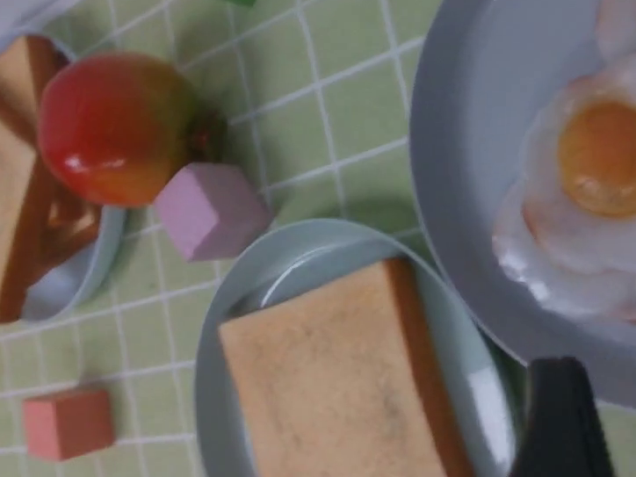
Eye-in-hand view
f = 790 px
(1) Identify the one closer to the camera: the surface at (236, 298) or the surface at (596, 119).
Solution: the surface at (596, 119)
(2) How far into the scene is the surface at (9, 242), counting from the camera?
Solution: 0.478 m
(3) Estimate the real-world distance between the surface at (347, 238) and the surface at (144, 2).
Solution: 0.214 m
